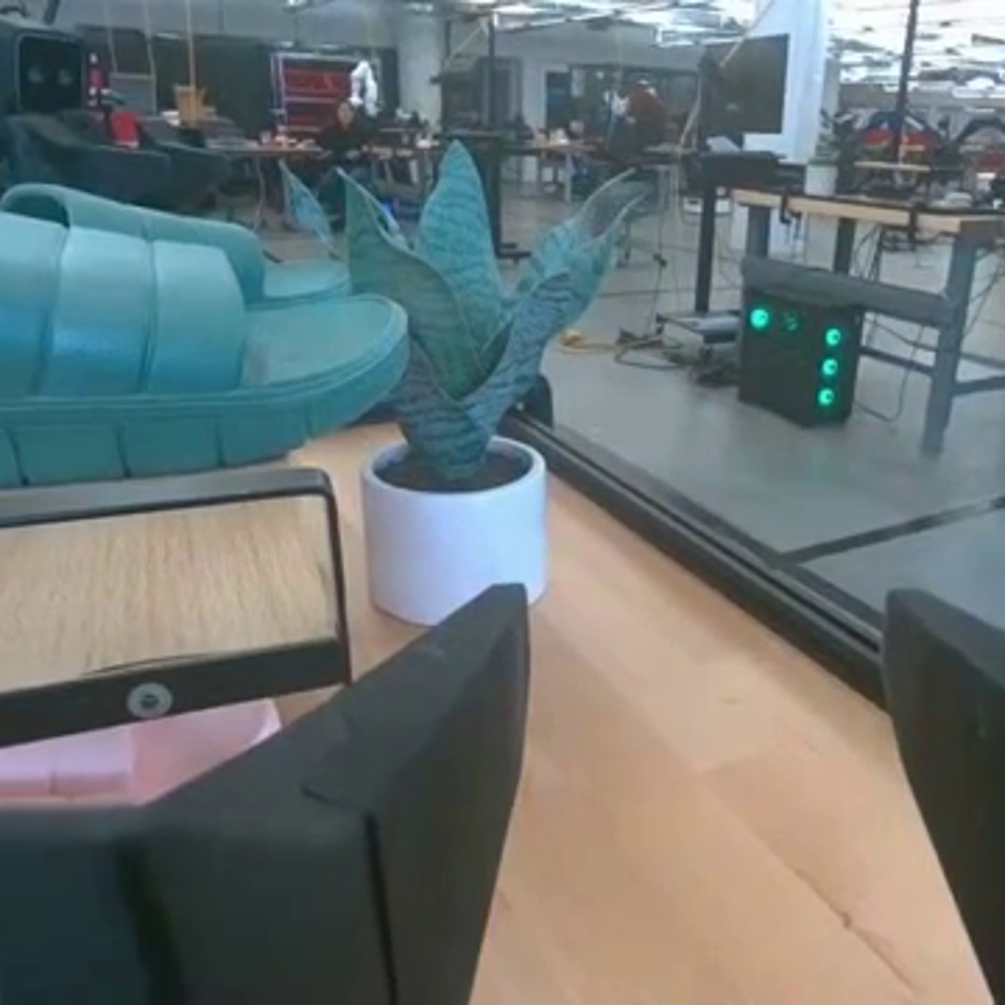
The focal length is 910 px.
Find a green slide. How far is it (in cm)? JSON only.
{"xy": [87, 367], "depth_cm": 23.9}
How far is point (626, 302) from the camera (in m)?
4.842
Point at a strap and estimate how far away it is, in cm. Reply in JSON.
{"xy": [76, 311], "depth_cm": 23.8}
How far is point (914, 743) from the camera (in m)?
0.099
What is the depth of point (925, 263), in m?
3.598
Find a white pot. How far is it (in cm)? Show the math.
Position in the image: (453, 542)
Opposite edges: (367, 537), (545, 527)
Span in pixels = sqrt((545 - 367)^2 + (537 - 527)^2) = 178 px
Real span ≈ 9.2 cm
Distance = focal length * real span / span in pixels = 910 * 9.2 / 178 = 47.0 cm
